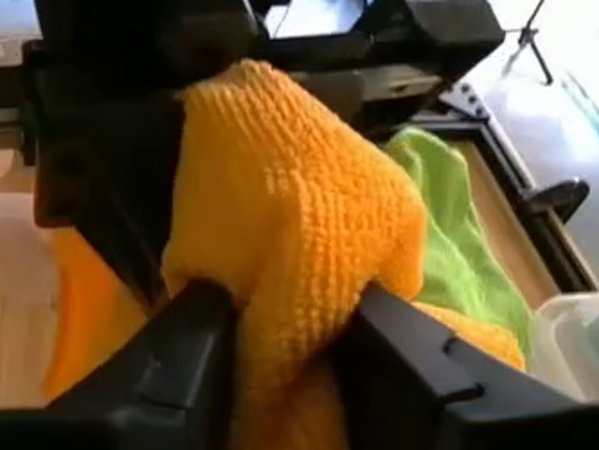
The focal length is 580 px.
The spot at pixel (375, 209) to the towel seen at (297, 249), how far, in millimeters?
16 millimeters
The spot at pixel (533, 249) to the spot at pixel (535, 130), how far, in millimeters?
1762 millimeters
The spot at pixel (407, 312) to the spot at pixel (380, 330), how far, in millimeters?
7 millimeters
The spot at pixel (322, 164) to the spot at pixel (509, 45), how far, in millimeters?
2658 millimeters
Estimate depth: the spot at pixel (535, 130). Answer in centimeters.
220.6 centimeters
